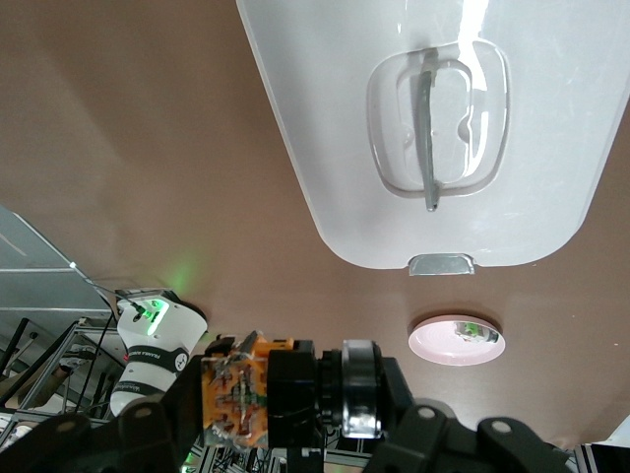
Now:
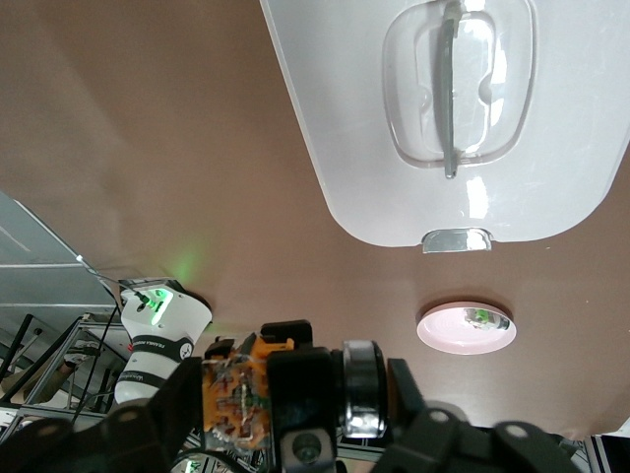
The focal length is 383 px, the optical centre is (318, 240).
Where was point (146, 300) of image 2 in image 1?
[142, 310]
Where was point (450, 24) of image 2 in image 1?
[427, 75]
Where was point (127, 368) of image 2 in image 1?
[123, 377]
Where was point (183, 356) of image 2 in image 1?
[178, 366]
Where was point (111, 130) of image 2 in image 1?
[109, 148]
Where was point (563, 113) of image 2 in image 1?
[537, 152]
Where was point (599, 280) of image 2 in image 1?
[585, 296]
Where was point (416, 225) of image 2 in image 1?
[402, 249]
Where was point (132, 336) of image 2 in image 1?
[128, 346]
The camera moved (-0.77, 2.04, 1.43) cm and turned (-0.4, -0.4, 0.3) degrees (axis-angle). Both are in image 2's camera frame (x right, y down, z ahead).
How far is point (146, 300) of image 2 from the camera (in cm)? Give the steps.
In image 1: (142, 310)
Lens distortion: small
Corrected for the turn = (142, 310) rotated by (0.4, 0.4, -0.3) degrees = (146, 308)
Disparity in y = 308 - 300 = 8 px, too small to triangulate
Estimated depth ≈ 84.6 cm
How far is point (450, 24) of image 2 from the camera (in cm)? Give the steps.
In image 1: (427, 75)
Lens distortion: small
Corrected for the turn = (427, 75) rotated by (0.4, 0.4, -0.3) degrees = (429, 71)
Disparity in y = 71 - 24 = 47 px
Pixels from centre = 71 - 240 = -169 px
Depth = (focal length * move down - pixels from centre * move ahead) / disparity = (383 * 2.04 - (-169) * 1.43) / 47 = (781.32 - (-241.67)) / 47 = 1022.99 / 47 = 21.8 cm
